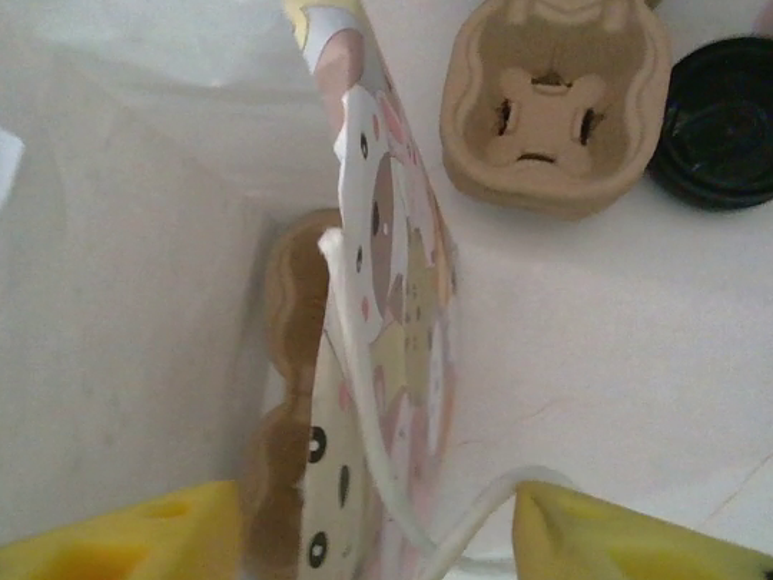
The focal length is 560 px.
Input: To touch the brown pulp carrier at x=554, y=88 and then the coffee cup at x=745, y=121, should the gripper travel to the right or left?
Output: right
Input: Which side of the brown pulp carrier at x=554, y=88, left or right as the camera sees it, would you poke so that it slides farther from the coffee cup at x=745, y=121?
Output: right
